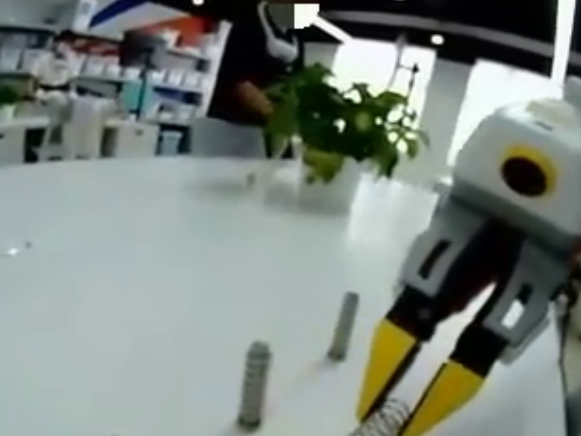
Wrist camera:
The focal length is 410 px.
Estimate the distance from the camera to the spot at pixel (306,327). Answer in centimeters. Around 36.5 centimeters.
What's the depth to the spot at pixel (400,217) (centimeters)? I'd estimate 102.6 centimeters.
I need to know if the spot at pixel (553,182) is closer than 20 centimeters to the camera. yes
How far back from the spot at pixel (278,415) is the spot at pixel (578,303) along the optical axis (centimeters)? Something like 269.0 centimeters.
